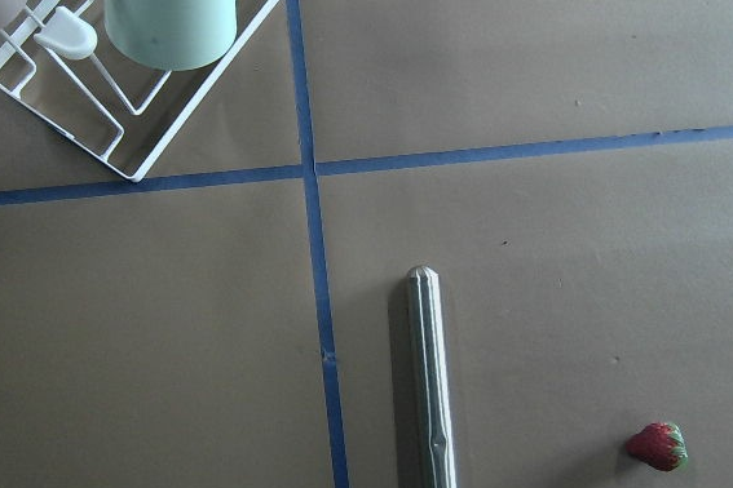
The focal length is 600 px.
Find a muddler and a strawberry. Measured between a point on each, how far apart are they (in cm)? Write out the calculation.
Muddler: pixel (431, 403), depth: about 40.4 cm
Strawberry: pixel (658, 446), depth: about 40.1 cm
Offset in the image plane: about 15.5 cm
Depth offset = 40.4 - 40.1 = 0.3 cm
Total distance = sqrt(offset in the image plane^2 + depth offset^2) = sqrt(15.5^2 + 0.3^2) = 15.5 cm
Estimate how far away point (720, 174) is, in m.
0.451
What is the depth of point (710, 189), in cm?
44.9
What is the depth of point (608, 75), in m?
0.455
